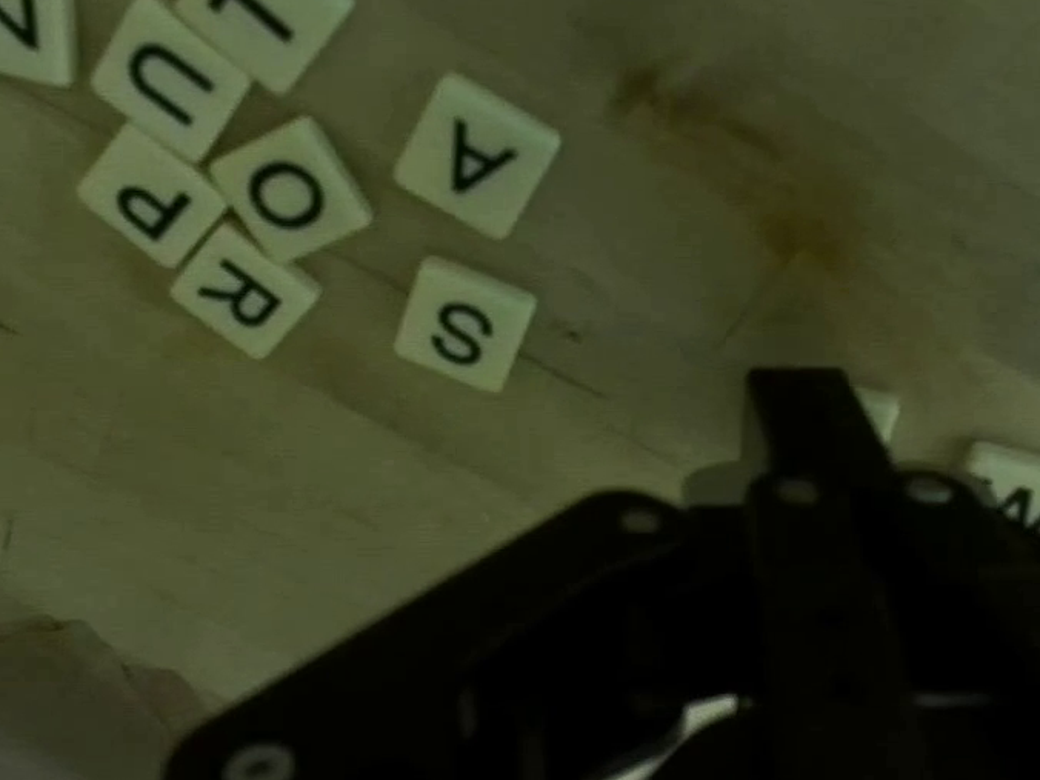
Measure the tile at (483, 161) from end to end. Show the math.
Real size ≈ 1.9 cm
Opposite edges: (417, 123), (534, 191)
Size in the image = sqrt((534 - 417)^2 + (191 - 123)^2) = 135 px
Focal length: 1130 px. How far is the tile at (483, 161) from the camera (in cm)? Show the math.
Depth = focal length * real size / size in the image = 1130 * 1.9 / 135 = 15.9 cm
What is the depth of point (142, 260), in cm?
18.5
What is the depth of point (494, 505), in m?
0.20
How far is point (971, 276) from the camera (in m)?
0.16
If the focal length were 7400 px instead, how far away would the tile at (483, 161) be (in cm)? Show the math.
Depth = focal length * real size / size in the image = 7400 * 1.9 / 135 = 104.1 cm
